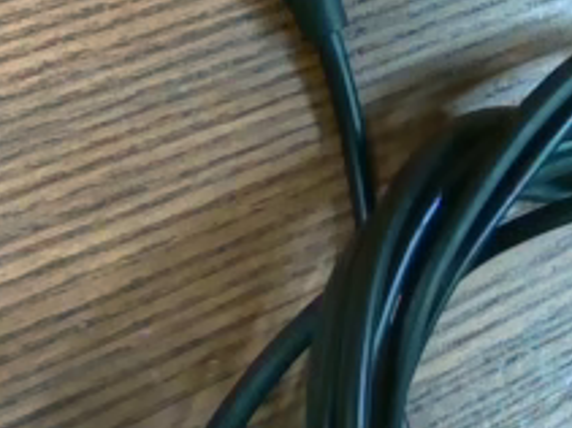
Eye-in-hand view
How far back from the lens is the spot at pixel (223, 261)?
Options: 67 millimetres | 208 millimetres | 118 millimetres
118 millimetres

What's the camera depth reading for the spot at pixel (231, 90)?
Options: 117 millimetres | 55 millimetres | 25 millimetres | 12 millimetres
117 millimetres

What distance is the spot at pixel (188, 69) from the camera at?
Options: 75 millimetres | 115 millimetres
115 millimetres

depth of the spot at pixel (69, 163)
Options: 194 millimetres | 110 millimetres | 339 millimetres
110 millimetres

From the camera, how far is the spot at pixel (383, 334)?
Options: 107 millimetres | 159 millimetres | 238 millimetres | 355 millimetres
107 millimetres

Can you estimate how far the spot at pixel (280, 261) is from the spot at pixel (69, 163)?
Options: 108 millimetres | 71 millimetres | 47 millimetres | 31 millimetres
31 millimetres

